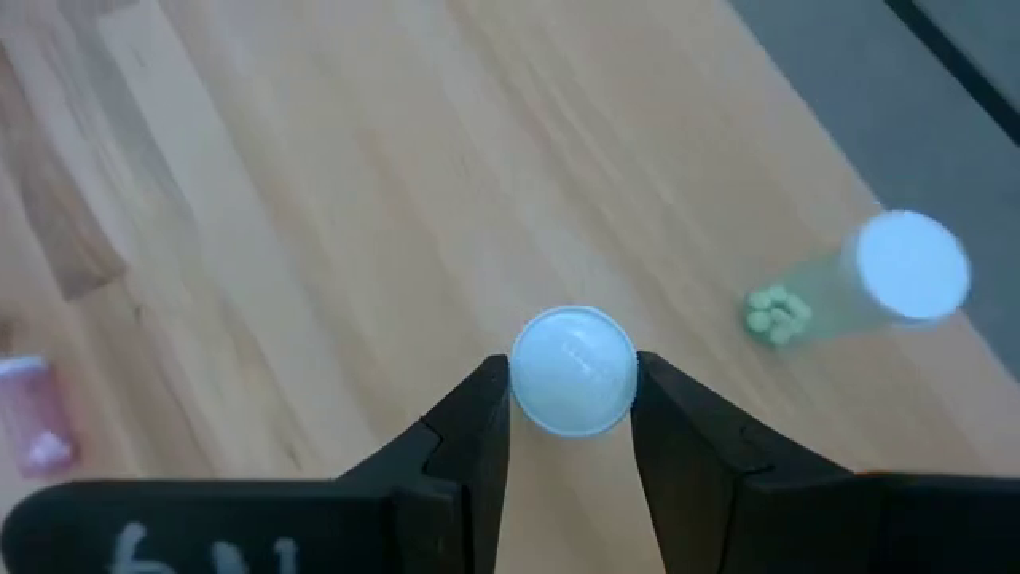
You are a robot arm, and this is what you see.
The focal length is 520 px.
Hey, how wide's the white cap near 576,356?
2.4 centimeters
What's the camera's distance to the white cap near 576,356?
10.0 centimeters
